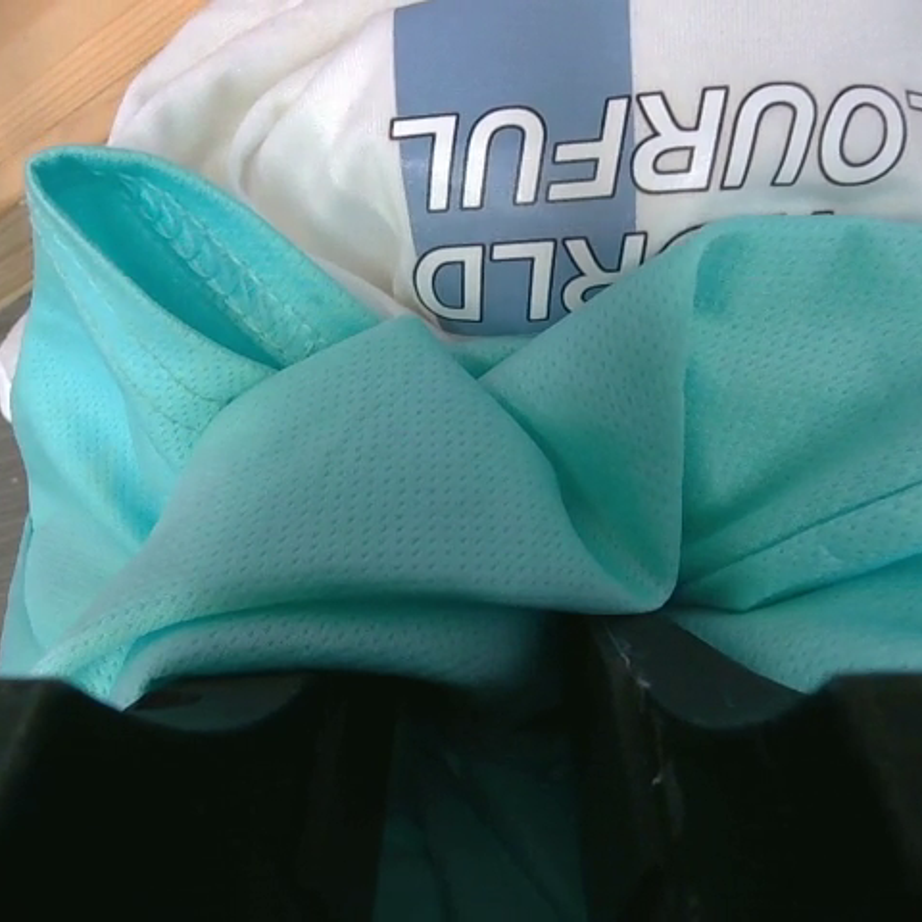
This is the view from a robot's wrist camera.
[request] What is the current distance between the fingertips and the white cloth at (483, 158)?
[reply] 7.4 cm.
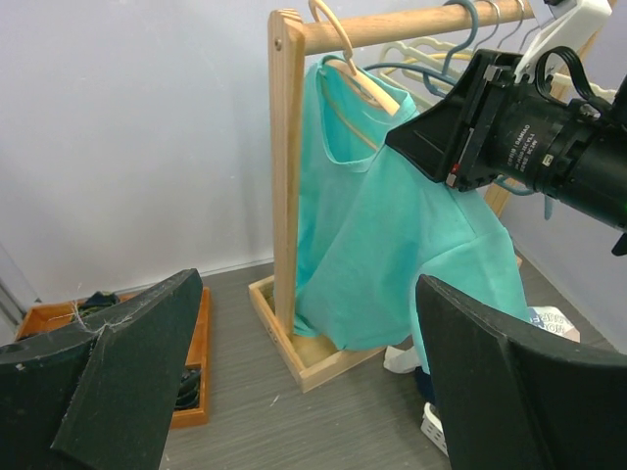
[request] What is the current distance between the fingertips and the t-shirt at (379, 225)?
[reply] 27.4 cm.
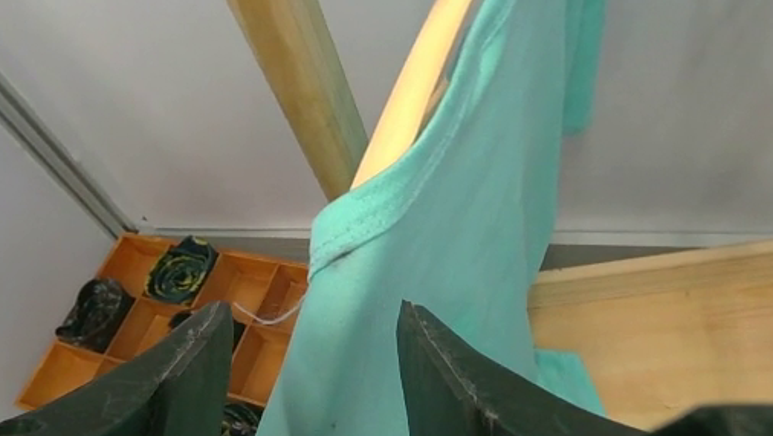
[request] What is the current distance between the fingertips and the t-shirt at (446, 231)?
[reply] 7.9 cm.
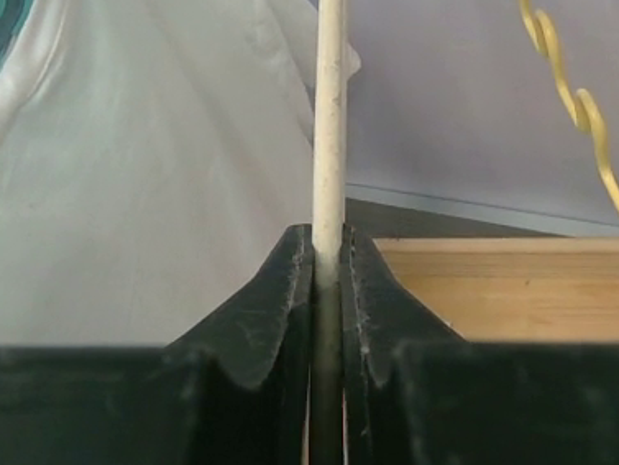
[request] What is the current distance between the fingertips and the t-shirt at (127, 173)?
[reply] 18.7 cm.
